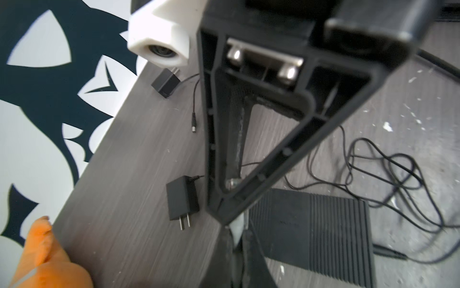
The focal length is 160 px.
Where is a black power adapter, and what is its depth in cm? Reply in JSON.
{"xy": [182, 197], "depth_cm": 22.6}
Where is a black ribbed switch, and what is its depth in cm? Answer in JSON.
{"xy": [311, 237], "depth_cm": 15.9}
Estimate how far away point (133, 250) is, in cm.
25.6
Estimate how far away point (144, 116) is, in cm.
36.3
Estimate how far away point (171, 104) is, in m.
0.344
